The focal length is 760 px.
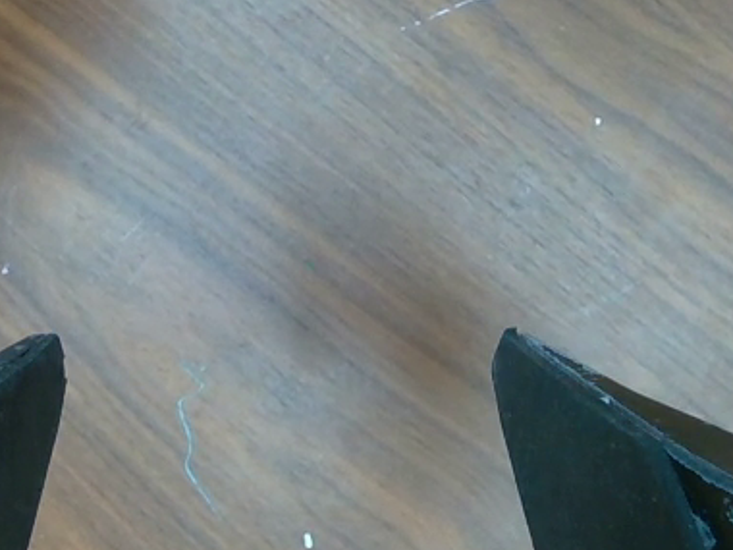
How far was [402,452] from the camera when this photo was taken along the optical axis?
0.268 m

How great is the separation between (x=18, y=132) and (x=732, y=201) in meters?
0.250

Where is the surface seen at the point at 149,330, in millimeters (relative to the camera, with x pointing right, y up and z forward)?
(-80, -21, 273)

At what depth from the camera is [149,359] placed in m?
0.274

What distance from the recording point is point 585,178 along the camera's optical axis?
258mm

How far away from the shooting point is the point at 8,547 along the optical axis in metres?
0.115

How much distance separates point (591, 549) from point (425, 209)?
16.6 centimetres

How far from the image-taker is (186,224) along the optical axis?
27.0 centimetres

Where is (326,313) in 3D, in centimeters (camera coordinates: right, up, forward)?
(-1.4, -1.3, 26.8)

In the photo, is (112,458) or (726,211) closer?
(726,211)

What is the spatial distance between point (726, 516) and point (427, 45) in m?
0.209

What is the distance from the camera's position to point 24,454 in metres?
0.123

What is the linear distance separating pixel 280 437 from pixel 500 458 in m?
0.076

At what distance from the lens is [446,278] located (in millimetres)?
263

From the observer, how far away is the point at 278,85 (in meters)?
0.264

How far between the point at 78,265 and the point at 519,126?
0.543 feet

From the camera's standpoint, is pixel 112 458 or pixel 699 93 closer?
pixel 699 93

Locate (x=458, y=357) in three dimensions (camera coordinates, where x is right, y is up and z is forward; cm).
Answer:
(3.1, -2.8, 26.5)

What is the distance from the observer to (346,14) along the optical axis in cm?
26.1

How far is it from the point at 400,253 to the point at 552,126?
0.215ft
